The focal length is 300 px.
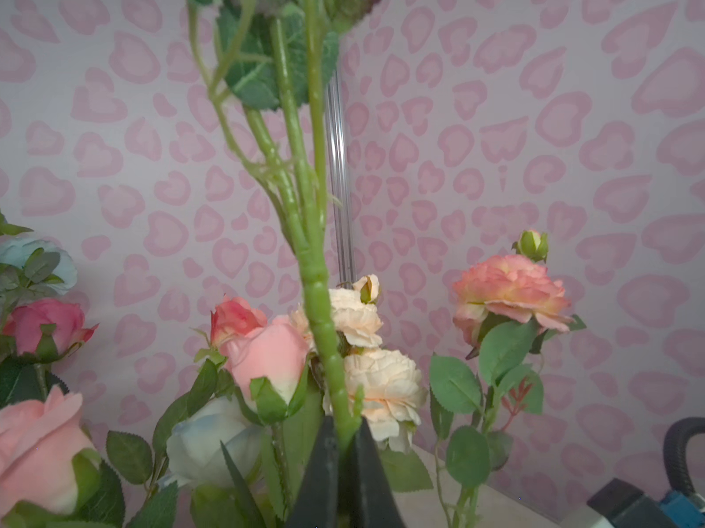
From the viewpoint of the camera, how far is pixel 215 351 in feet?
0.939

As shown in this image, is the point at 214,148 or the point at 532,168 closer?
the point at 532,168

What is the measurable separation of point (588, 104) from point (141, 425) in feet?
2.771

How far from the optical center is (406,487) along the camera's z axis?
233 millimetres

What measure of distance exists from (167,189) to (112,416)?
355 mm

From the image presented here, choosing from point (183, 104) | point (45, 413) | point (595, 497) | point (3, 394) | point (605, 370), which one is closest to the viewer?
point (45, 413)

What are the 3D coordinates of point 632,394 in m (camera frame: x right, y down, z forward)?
(0.427, 0.186, 0.467)

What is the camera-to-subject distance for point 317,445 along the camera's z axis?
8.0 centimetres

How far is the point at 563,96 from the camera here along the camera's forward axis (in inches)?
18.23

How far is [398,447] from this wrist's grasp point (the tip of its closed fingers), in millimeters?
147

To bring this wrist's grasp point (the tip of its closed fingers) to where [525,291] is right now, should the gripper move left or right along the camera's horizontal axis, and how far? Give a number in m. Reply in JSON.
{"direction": "right", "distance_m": 0.116}

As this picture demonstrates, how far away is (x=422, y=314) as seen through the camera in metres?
0.692

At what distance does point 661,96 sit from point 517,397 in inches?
17.55

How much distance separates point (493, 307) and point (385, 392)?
9.0 cm

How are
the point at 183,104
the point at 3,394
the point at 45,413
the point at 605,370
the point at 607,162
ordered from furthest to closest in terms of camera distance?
the point at 183,104, the point at 605,370, the point at 607,162, the point at 3,394, the point at 45,413

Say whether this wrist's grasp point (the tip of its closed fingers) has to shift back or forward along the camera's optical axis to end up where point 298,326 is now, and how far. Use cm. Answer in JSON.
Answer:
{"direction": "forward", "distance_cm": 11.5}

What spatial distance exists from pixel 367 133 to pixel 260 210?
305mm

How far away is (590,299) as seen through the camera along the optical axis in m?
0.482

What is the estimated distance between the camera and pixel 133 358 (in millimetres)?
473

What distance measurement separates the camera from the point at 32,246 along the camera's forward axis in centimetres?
31.5

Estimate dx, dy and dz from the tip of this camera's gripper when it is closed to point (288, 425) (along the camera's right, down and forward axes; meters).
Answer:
(-0.036, 0.044, 0.090)

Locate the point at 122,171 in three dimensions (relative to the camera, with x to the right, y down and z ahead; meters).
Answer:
(-0.366, -0.137, 0.457)

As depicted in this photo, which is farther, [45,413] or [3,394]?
[3,394]

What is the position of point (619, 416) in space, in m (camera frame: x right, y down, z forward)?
(0.421, 0.226, 0.483)

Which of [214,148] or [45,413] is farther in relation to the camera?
[214,148]

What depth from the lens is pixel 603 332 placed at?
47.9 cm

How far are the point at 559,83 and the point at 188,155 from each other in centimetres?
62.1
